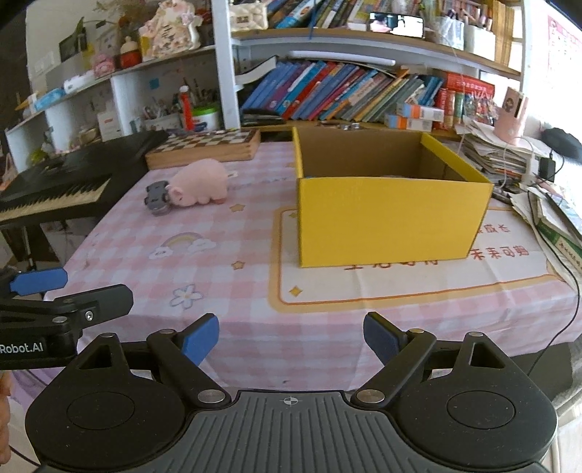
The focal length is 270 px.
The camera depth at the surface at <330, 145> is 43.3 cm.
The surface at <318, 332> appears at a camera distance of 27.3 cm.
Of the surface at <361, 261> and the surface at <102, 435>, the one in front from the camera's view is the surface at <102, 435>.
The surface at <482, 358> is at a depth of 6.8 cm.
The estimated depth of the surface at <335, 300> from the camera is 29.1 cm.
From the viewpoint of this photo, the surface at <490, 76> is 69.6 cm away.
